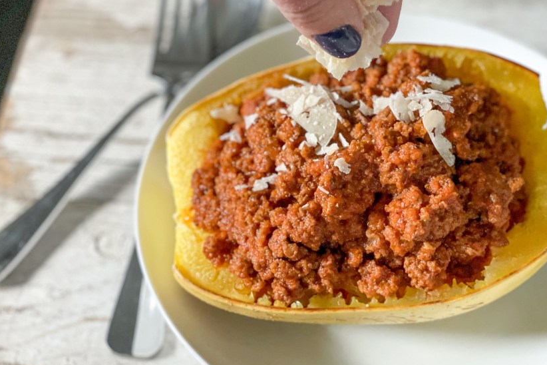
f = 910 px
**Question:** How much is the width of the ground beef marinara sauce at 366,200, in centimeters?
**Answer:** 9.8cm.

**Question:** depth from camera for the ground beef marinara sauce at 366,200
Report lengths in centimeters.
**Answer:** 39.6cm.

